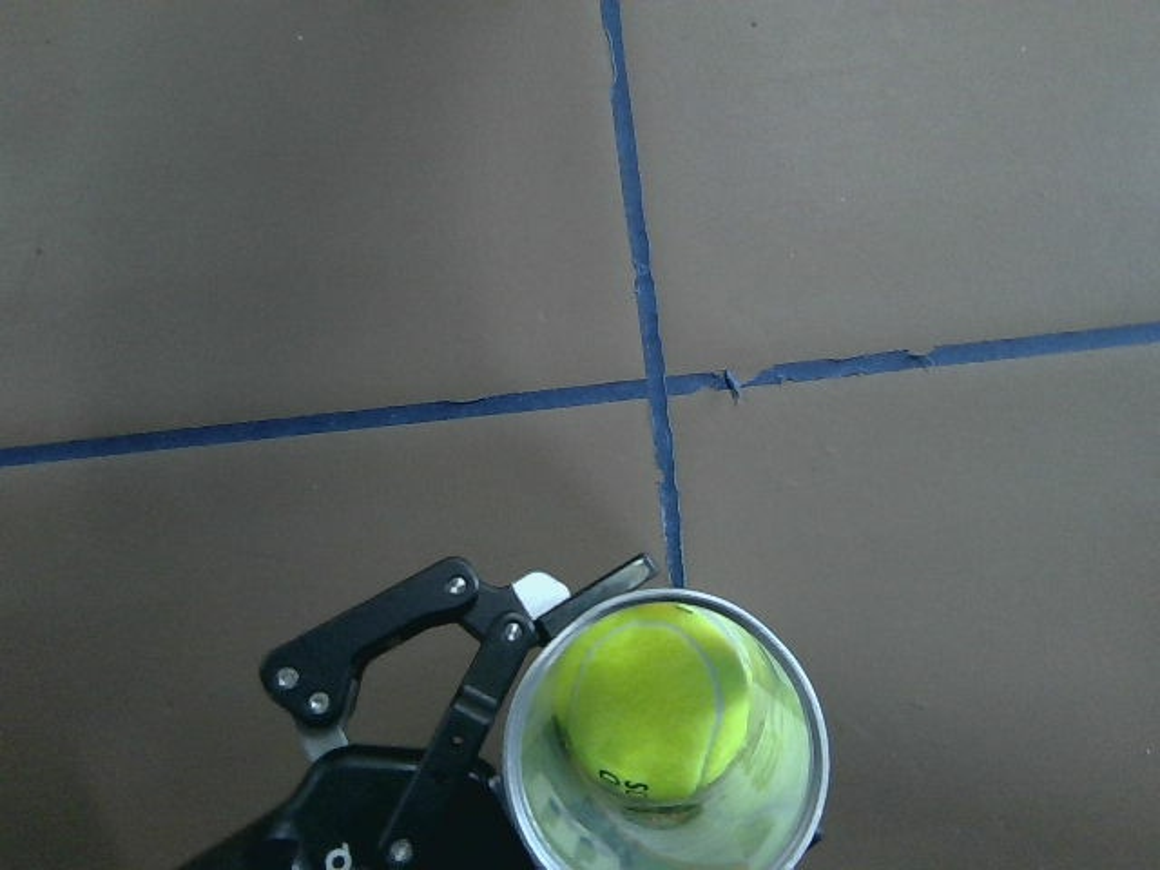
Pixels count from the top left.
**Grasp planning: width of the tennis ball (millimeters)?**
roughly 52 millimetres

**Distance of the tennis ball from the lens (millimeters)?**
roughly 222 millimetres

